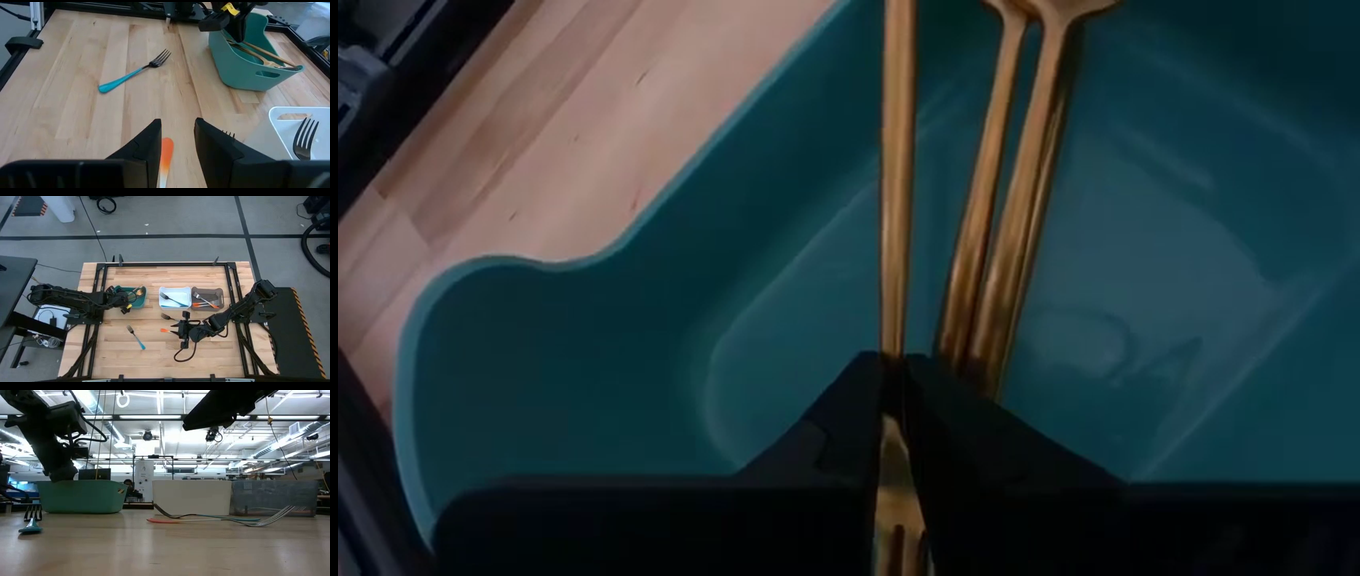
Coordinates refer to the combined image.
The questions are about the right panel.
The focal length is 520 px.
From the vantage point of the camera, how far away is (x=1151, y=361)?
133mm

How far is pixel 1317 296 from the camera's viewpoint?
0.124 meters

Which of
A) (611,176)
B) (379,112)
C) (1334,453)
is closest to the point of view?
(1334,453)

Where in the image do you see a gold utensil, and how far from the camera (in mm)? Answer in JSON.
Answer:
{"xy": [895, 176], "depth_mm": 124}

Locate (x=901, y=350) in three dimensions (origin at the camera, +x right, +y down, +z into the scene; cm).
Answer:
(1.1, 1.3, 11.4)

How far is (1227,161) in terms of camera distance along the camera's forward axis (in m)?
0.135

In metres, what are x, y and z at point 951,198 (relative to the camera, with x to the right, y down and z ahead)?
(0.030, -0.028, 0.156)

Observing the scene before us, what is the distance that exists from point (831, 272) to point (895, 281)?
4.1cm

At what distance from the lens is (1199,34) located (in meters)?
0.135

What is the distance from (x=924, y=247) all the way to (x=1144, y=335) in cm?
6.4

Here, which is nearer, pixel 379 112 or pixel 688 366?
pixel 688 366

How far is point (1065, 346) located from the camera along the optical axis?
139 millimetres

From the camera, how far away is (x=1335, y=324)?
0.122 m

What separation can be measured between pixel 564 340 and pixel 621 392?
0.071 feet

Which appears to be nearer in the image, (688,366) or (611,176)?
(688,366)

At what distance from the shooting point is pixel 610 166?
200 millimetres

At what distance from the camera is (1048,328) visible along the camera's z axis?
14.1 cm

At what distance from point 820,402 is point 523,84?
0.737 feet
